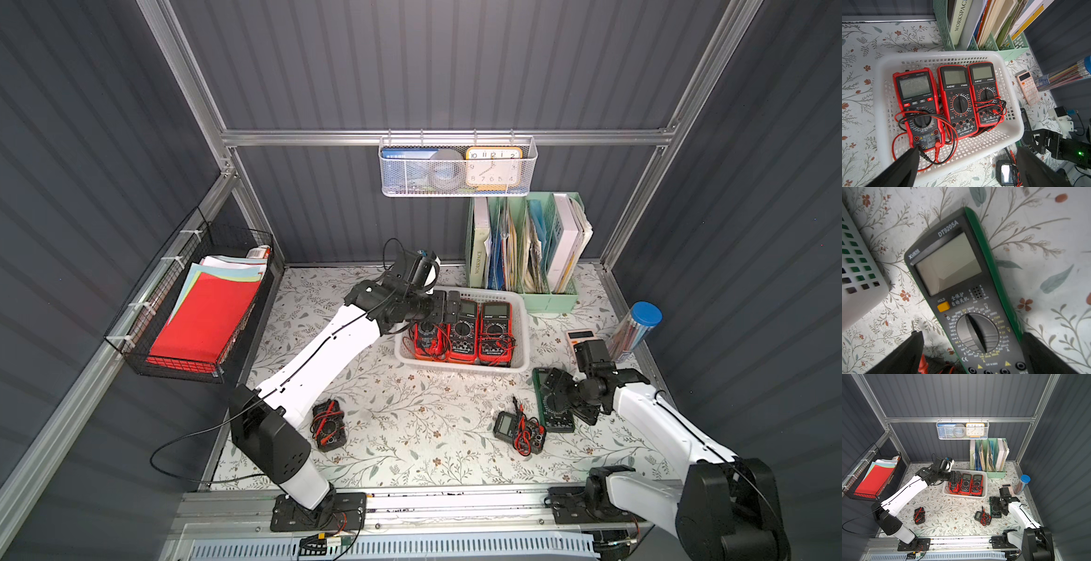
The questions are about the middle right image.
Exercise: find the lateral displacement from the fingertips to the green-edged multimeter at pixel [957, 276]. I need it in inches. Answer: Left: 0.6 inches.
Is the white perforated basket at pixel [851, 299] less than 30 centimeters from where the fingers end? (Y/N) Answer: Y.
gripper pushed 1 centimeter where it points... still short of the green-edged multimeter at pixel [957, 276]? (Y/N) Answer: Y.
